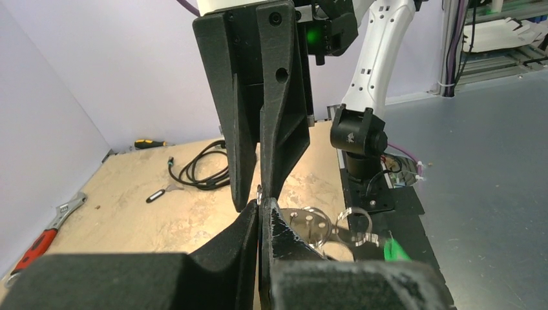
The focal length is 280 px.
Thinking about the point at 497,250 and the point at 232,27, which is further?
the point at 497,250

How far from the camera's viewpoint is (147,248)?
0.537 metres

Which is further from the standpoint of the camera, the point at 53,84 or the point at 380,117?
the point at 53,84

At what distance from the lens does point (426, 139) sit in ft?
1.934

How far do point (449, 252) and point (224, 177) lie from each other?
0.459m

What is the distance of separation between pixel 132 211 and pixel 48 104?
408 millimetres

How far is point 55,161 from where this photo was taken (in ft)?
2.442

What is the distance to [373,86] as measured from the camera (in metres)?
0.443

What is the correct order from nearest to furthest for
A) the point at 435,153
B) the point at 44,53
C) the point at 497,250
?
the point at 497,250 → the point at 435,153 → the point at 44,53

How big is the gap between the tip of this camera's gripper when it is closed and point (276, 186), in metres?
0.017

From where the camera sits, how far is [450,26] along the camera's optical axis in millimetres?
613

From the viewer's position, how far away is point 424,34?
64.8cm

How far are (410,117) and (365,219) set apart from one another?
0.328 metres

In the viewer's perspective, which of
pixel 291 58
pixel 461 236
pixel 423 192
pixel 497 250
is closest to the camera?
pixel 291 58

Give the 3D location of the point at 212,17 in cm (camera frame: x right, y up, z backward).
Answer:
(-4.0, 8.5, -16.7)

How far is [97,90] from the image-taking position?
808 mm

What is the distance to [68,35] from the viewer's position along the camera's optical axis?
712 millimetres

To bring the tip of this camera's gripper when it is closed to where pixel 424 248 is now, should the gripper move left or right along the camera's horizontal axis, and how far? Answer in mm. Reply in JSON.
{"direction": "right", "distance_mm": 223}

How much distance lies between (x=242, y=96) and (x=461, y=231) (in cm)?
40.5

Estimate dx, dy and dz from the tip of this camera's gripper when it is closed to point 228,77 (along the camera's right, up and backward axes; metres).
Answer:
(-0.023, 0.073, -0.022)

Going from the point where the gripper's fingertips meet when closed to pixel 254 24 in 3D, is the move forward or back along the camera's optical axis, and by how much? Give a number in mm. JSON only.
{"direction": "forward", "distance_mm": 23}

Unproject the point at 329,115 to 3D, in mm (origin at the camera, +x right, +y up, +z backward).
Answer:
(145, 116, -780)

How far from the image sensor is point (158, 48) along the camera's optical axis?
716mm

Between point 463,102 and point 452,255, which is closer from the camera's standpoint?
point 452,255

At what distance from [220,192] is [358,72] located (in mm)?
378

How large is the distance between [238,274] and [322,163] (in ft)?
1.851

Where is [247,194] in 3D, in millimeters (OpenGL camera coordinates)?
(-19, -23, -171)
